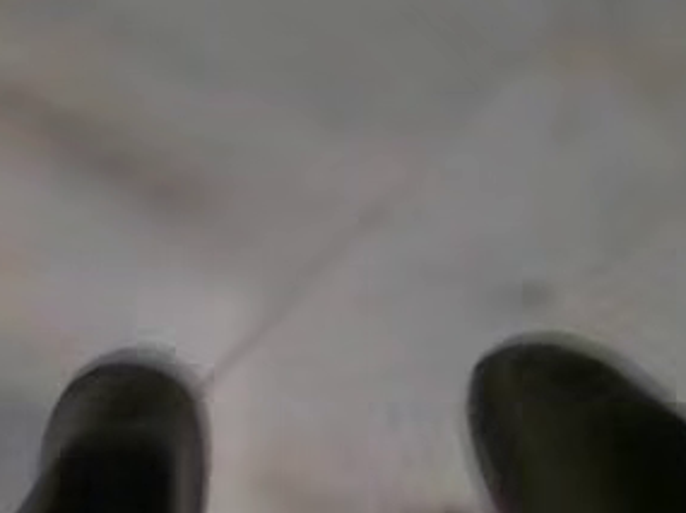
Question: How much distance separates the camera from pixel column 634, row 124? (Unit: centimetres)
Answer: 86.1 cm.

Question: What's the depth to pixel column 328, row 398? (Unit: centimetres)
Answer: 66.0 cm.

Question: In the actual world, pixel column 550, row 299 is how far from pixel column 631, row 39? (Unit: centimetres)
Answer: 27.1 cm.

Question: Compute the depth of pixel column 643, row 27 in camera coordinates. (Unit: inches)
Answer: 35.2 in.

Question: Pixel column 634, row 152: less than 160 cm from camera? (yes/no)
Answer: Yes.

